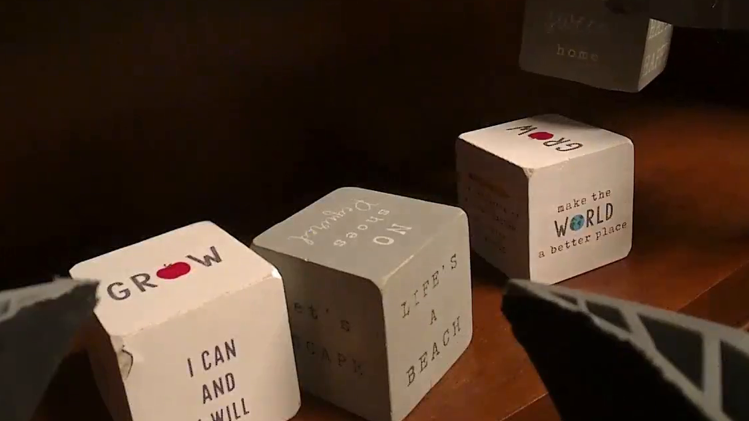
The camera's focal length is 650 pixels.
the cube at (371,267) real width - 9.0 cm.
